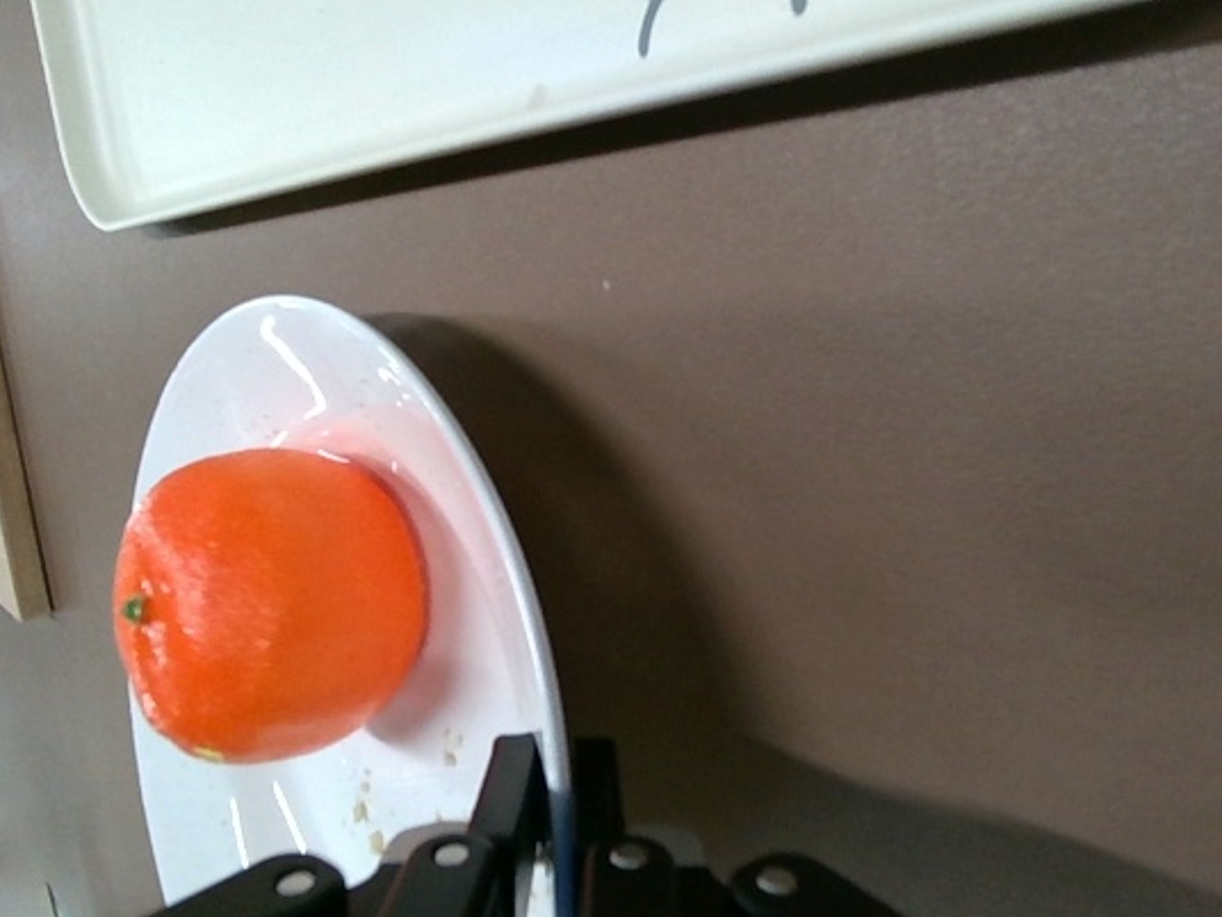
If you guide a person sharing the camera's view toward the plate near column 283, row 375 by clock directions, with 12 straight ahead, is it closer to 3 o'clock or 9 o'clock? 9 o'clock
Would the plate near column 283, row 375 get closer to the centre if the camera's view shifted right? no
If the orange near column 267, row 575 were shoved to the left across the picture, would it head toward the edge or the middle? the edge
